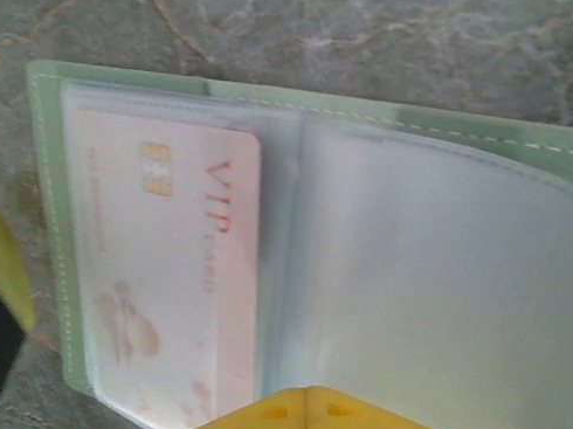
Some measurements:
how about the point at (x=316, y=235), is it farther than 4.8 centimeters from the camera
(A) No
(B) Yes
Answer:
(B) Yes
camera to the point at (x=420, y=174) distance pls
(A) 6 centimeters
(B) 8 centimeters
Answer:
(B) 8 centimeters
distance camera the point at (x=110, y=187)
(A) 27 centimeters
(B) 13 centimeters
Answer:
(B) 13 centimeters
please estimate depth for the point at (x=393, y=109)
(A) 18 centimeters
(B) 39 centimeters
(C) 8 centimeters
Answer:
(C) 8 centimeters
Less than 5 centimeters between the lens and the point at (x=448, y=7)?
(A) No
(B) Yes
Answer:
(A) No
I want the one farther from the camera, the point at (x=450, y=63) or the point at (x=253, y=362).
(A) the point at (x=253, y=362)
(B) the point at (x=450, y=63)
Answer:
(A) the point at (x=253, y=362)
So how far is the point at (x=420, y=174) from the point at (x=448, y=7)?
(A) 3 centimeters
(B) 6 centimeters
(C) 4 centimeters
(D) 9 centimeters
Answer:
(A) 3 centimeters
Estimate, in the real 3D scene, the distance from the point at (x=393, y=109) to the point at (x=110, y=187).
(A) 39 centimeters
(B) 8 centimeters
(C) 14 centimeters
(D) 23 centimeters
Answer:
(B) 8 centimeters
